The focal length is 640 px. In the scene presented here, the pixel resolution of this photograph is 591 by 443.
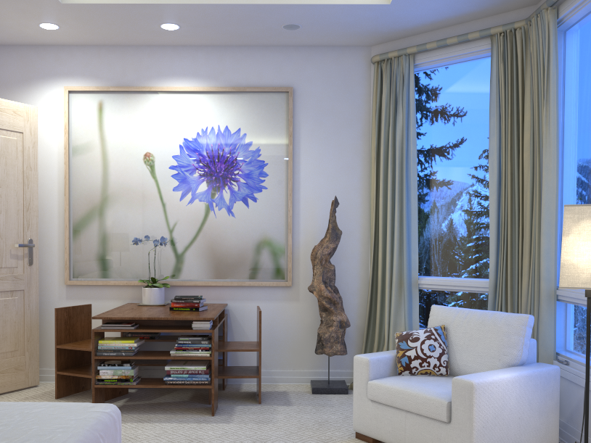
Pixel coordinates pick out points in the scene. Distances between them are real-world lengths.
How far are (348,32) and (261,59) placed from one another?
690 mm

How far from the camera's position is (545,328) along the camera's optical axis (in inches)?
142

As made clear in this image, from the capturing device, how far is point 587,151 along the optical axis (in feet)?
11.3

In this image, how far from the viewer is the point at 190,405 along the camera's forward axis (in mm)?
4061

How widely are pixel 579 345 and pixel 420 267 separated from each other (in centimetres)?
140

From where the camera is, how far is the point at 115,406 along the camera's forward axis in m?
2.13

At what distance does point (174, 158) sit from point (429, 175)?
1.85 m

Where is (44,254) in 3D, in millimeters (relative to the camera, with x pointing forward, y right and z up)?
(4733, -1867, -243)

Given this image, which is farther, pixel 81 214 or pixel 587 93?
pixel 81 214

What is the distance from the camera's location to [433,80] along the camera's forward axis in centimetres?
455

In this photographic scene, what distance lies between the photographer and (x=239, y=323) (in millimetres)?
4741

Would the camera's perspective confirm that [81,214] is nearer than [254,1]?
No

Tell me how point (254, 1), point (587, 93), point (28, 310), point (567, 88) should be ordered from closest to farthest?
point (587, 93)
point (567, 88)
point (254, 1)
point (28, 310)

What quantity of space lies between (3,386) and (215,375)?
5.14 feet

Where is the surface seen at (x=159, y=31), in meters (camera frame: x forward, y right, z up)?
(4.48, -0.94, 1.30)

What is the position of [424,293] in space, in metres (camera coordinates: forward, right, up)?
(4.47, 0.90, -0.50)

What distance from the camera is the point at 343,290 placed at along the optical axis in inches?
188

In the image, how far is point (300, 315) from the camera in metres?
4.75

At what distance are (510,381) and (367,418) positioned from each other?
0.78 metres

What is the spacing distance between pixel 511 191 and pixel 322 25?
1.64 meters

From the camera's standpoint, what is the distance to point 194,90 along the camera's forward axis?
4762 mm

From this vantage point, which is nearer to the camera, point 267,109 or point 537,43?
point 537,43

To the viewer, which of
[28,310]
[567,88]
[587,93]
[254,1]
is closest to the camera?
[587,93]
